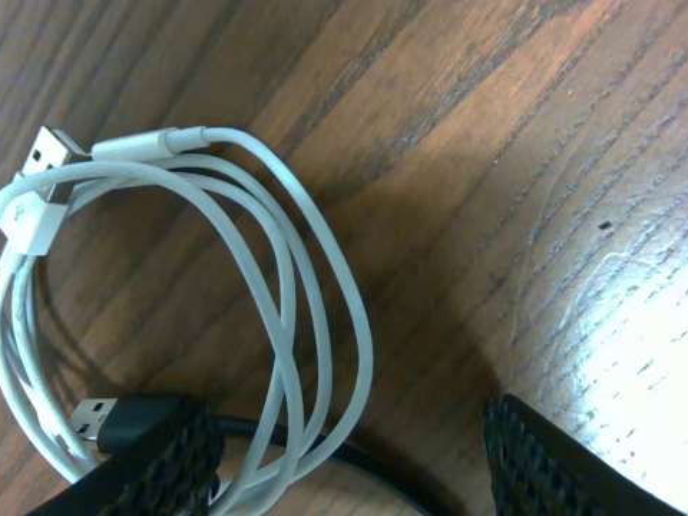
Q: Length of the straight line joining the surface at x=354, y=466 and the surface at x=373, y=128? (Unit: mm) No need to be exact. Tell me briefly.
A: 73 mm
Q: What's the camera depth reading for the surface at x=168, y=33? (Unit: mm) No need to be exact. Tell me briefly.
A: 101 mm from the camera.
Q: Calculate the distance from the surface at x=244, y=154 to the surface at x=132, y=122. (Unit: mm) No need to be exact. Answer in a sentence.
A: It's about 29 mm.
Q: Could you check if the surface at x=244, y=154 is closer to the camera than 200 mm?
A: yes
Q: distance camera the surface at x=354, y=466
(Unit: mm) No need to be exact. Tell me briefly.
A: Close to 103 mm.
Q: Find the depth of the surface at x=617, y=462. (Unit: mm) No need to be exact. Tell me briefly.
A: Maybe 91 mm.
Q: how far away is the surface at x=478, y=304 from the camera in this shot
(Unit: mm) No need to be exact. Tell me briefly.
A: About 93 mm.
